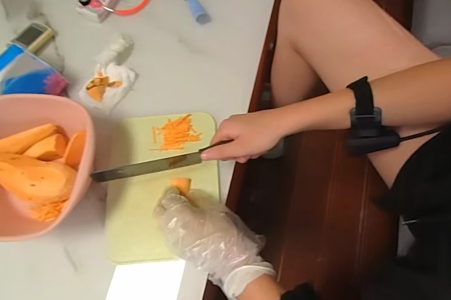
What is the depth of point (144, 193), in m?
0.48
